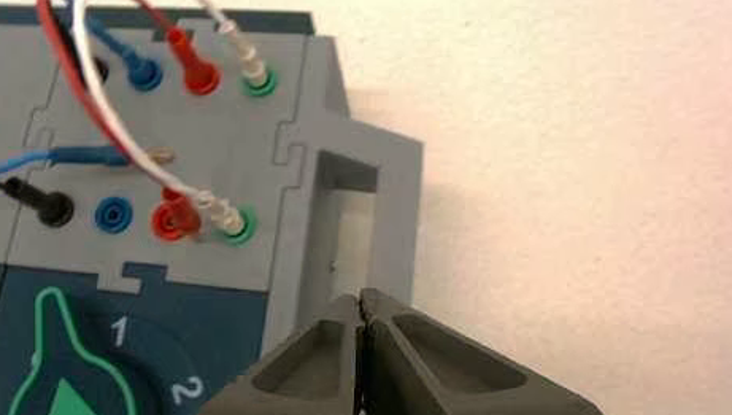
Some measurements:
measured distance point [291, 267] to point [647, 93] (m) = 0.202
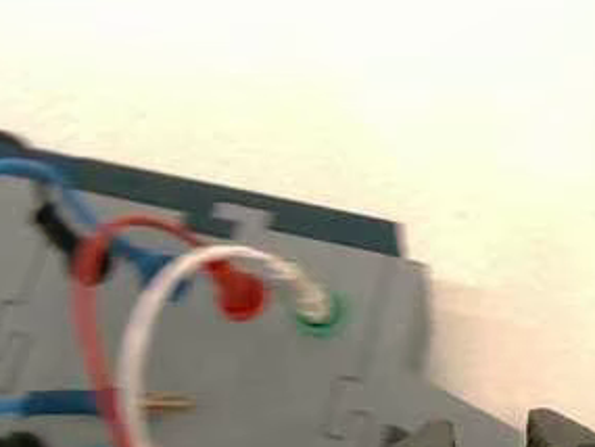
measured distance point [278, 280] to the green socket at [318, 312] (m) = 0.017
